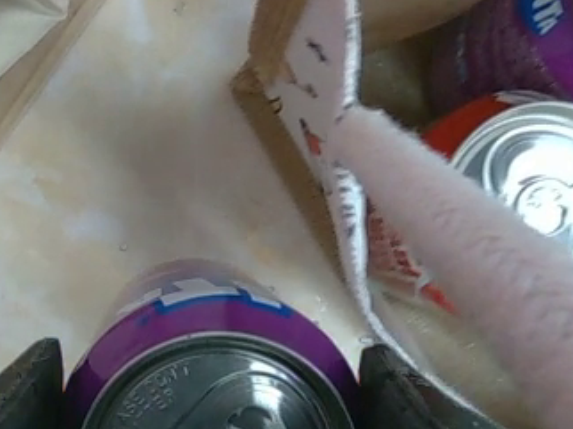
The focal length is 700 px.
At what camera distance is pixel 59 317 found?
28.1 cm

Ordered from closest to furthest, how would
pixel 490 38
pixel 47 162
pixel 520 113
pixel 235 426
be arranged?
pixel 235 426, pixel 520 113, pixel 490 38, pixel 47 162

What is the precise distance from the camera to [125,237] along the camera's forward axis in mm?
285

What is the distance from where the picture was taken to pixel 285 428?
0.122m

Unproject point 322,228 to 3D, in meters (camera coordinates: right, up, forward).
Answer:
(0.014, -0.006, 0.292)

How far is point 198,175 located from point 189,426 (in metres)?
0.179

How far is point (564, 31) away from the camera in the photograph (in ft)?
0.614

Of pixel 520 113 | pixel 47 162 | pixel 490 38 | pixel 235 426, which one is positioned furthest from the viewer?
pixel 47 162

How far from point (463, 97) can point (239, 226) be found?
0.101 meters

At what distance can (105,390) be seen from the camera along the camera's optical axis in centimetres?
11.6

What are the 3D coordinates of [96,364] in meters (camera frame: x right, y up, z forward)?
(-0.035, -0.028, 0.124)

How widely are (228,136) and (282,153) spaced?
23 millimetres

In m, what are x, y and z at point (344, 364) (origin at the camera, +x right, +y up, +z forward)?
(0.011, -0.029, 0.133)

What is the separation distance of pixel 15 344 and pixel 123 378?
0.185 meters

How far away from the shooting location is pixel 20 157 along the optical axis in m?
0.282

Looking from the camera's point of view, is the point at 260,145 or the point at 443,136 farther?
the point at 260,145

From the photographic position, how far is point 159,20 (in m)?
0.289

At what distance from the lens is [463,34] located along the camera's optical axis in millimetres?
237

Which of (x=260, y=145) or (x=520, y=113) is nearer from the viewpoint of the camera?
(x=520, y=113)

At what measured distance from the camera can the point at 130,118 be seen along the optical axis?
28.6cm

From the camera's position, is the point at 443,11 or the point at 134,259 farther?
the point at 134,259

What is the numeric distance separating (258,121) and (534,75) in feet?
0.393

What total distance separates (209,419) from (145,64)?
20.0 cm
